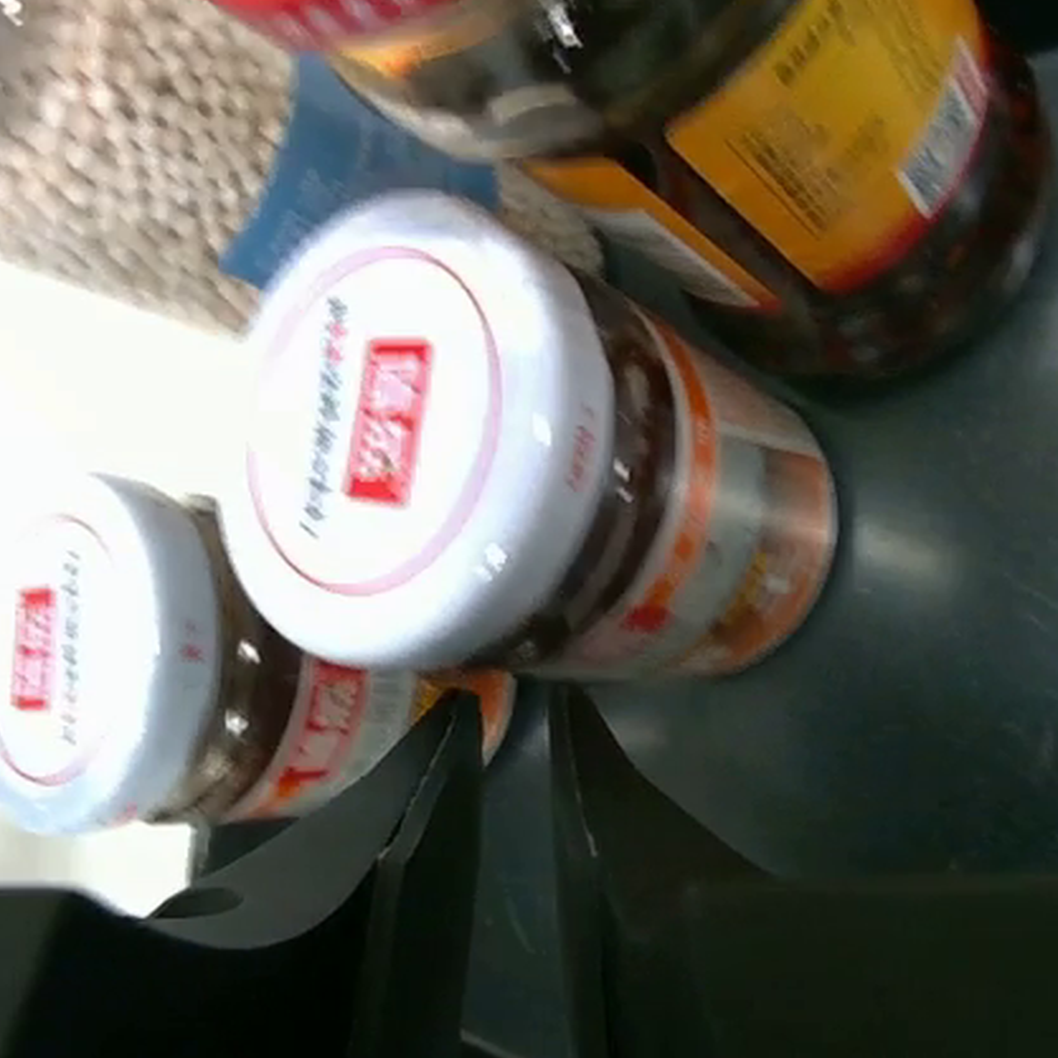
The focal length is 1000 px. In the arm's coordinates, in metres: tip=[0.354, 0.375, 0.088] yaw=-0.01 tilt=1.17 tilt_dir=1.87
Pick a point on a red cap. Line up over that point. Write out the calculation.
Red cap: pixel (303, 3)
Spot straight below the gripper: (707, 727)
Error right in the picture ≈ 0.032 m, ignoring height (the point only appears left of the landing spot because of the viewpoint)
Error up in the picture ≈ 0.054 m
Picture right, in the arm's axes = (cos(yaw), sin(yaw)) = (cos(-0.01), sin(-0.01)) = (1.000, -0.010)
Picture up, in the arm's axes = (-sin(yaw), cos(yaw)) = (0.010, 1.000)
Move = error right × picture right + error up × picture up = 0.032 × (1.000, -0.010) + 0.054 × (0.010, 1.000) = (0.033, 0.054) m
New position = tip + move = (0.354, 0.375) + (0.033, 0.054) = (0.387, 0.429) m
Distance to move = √(0.033² + 0.054²) = 0.063 m
Lined up before moving (within 0.02 m)? 0.063 ≥ 0.02, so no
